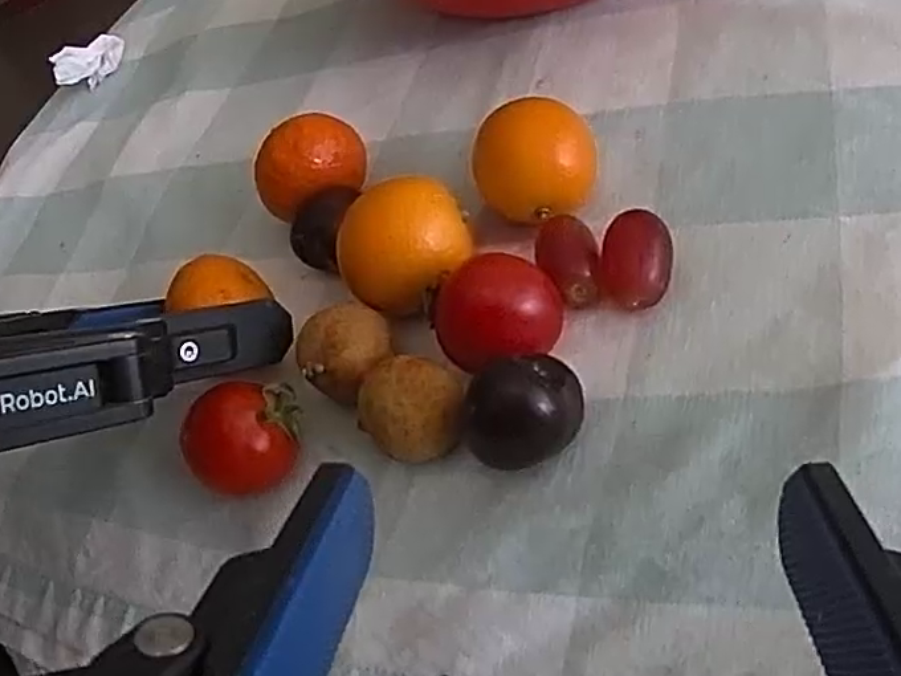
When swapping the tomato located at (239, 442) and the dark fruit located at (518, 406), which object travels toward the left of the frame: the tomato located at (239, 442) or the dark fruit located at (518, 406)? the dark fruit
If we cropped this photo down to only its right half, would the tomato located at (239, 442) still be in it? no
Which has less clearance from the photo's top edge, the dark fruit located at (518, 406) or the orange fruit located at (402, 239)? the orange fruit
